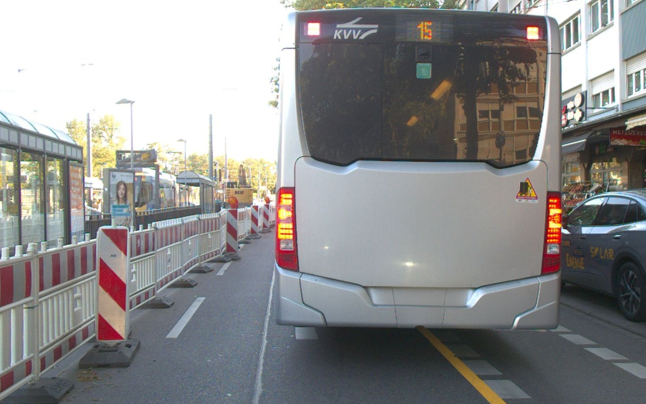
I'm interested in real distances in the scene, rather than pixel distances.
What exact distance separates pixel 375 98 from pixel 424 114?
1.42ft

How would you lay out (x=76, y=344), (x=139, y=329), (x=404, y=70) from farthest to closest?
(x=139, y=329), (x=76, y=344), (x=404, y=70)

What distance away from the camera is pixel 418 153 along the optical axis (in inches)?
224

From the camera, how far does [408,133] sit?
224 inches

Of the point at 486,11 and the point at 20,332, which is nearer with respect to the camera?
the point at 20,332

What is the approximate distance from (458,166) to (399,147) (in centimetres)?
52

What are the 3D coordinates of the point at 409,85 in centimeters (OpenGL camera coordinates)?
(73, 93, -565)

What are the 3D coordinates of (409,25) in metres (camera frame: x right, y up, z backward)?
(0.74, 1.43, -5.70)

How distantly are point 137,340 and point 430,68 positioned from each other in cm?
390

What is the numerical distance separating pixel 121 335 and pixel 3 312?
196cm

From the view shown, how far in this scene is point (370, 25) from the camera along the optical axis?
571 cm

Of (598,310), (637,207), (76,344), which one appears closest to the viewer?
(76,344)

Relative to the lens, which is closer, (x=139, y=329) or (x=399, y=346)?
(x=399, y=346)

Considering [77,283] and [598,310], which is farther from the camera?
[598,310]

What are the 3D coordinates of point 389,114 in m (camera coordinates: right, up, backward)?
(0.57, 0.71, -5.71)

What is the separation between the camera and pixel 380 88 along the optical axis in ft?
18.5

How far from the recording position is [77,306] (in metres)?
6.30

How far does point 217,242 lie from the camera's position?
1577cm

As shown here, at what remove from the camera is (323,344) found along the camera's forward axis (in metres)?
5.58

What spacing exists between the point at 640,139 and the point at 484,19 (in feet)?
52.6

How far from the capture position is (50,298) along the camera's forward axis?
216 inches

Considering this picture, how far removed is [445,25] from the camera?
5.71 meters

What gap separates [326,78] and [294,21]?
54 centimetres
